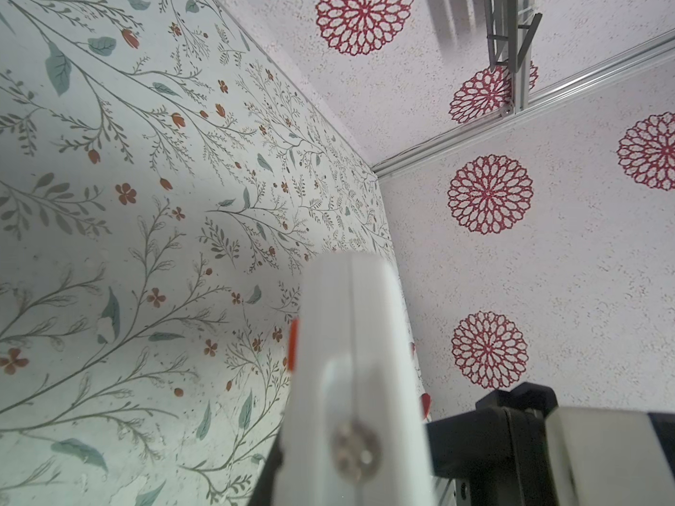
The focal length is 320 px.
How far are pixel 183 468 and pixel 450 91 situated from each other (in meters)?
0.82

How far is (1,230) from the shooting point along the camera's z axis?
0.18 m

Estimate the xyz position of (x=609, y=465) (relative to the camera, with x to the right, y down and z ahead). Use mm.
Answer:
(67, 49, 81)

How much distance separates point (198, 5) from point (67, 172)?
0.30m

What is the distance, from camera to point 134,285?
0.791 feet

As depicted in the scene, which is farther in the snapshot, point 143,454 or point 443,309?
point 443,309

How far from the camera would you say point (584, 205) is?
0.74 meters

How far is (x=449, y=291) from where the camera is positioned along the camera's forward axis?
33.90 inches

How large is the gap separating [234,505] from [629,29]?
1030mm

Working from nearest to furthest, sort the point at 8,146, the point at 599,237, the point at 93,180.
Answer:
1. the point at 8,146
2. the point at 93,180
3. the point at 599,237

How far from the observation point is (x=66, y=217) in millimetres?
213

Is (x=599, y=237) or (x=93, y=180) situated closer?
(x=93, y=180)

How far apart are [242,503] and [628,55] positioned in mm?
1068

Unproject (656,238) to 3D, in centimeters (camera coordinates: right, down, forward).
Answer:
(67.6, -3.1, 67.1)

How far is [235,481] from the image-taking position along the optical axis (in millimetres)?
273

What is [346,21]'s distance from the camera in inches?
21.86

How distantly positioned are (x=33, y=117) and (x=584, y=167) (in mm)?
968

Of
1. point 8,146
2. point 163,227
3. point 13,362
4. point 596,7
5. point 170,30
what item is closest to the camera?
point 13,362

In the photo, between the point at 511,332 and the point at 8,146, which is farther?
the point at 511,332

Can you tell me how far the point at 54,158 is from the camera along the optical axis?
0.21m

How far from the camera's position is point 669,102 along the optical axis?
693mm

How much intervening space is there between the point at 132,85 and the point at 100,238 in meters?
0.14

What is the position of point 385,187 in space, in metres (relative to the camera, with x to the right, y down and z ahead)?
(0.146, -0.195, 0.993)
